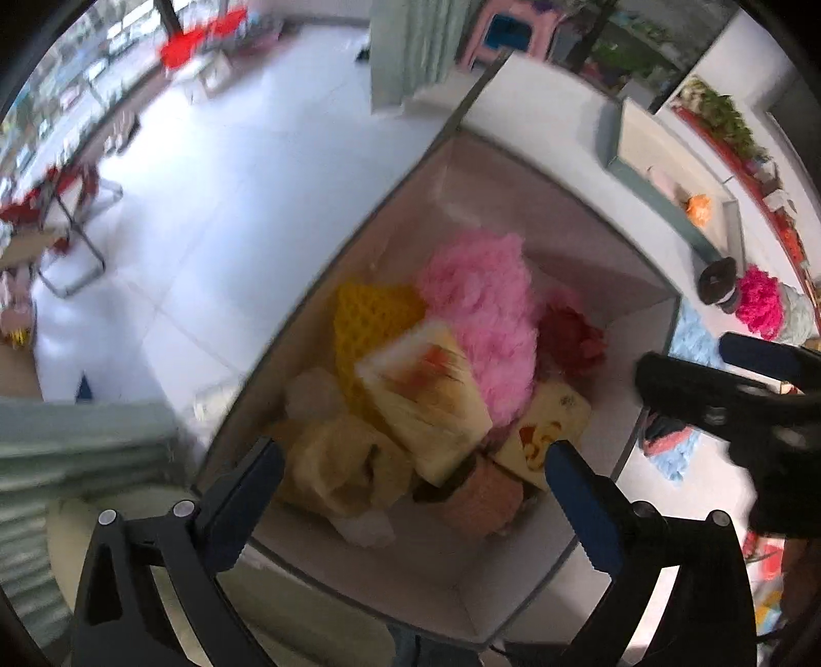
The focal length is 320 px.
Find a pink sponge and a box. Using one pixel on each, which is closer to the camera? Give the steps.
Pink sponge: at (474, 283), depth ≈ 17.9 cm
Box: at (449, 587), depth ≈ 20.1 cm
Depths: 17.9 < 20.1
Closer: pink sponge
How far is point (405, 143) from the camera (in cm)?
89.7
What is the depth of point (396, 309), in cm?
18.6
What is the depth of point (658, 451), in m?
0.226
